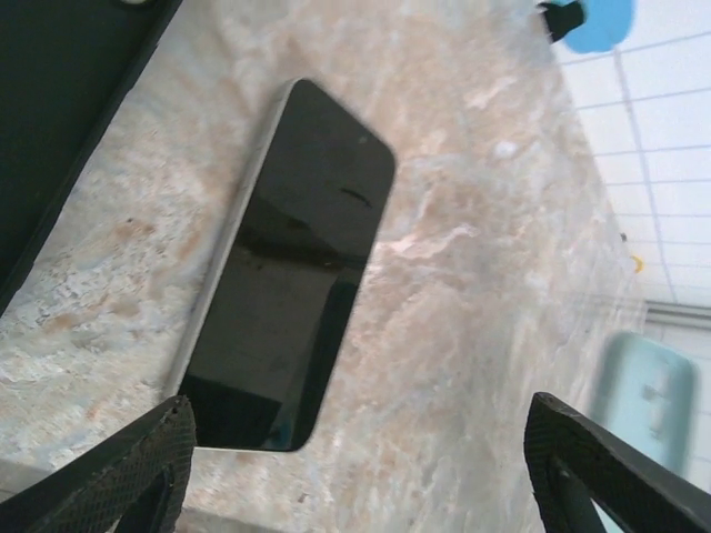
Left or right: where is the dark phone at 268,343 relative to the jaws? left
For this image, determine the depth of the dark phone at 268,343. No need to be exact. approximately 170 mm
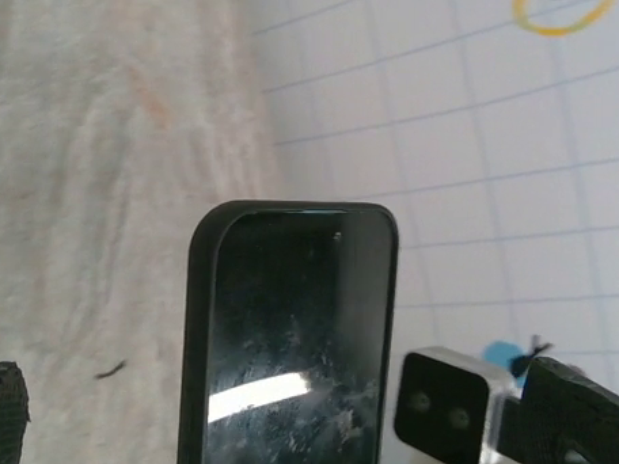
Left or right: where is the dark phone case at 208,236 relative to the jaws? left
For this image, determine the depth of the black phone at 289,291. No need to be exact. approximately 138 mm
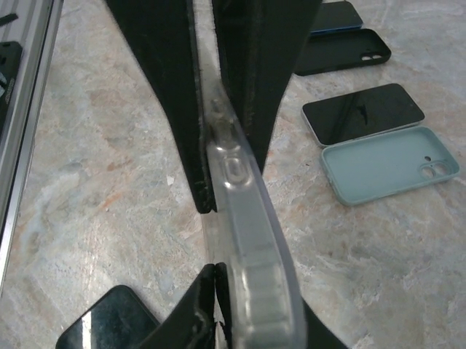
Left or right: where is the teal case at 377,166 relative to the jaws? right
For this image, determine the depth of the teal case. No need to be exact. approximately 330 mm
